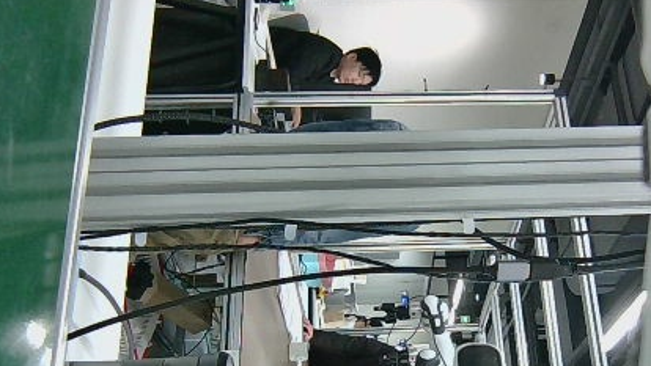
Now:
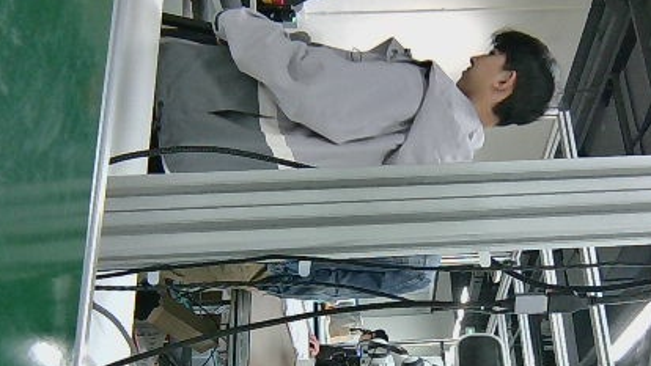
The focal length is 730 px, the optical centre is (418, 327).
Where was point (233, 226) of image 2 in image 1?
[222, 189]
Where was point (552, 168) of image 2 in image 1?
[543, 137]
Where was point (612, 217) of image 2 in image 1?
[601, 186]
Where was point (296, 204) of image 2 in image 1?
[286, 168]
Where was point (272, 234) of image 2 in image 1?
[262, 197]
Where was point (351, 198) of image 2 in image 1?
[341, 162]
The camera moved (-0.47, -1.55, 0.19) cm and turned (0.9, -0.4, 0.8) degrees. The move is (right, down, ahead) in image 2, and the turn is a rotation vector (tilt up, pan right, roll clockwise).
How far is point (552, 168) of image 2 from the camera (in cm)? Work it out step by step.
Same point in image 1: (543, 137)
Lens distortion: small
With the camera's turn undone = (543, 137) rotated by (-0.9, 0.4, -0.8) degrees = (545, 147)
Parallax in y = 147 - 168 = -21 px
Pixels from centre = 147 - 327 = -180 px
Depth = (focal length * move down - pixels from centre * move ahead) / parallax = (730 * (-1.55) - (-180) * 0.19) / (-21) = (-1131.5 - (-34.2)) / (-21) = -1097.3 / (-21) = 52.3 cm
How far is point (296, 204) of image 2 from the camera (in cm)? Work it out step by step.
Same point in image 1: (286, 168)
Lens distortion: small
With the camera's turn undone = (286, 168) rotated by (-0.9, 0.4, -0.8) degrees = (290, 182)
Parallax in y = 182 - 204 = -22 px
Pixels from centre = 182 - 327 = -145 px
Depth = (focal length * move down - pixels from centre * move ahead) / parallax = (730 * (-1.55) - (-145) * 0.19) / (-22) = (-1131.5 - (-27.55)) / (-22) = -1103.95 / (-22) = 50.2 cm
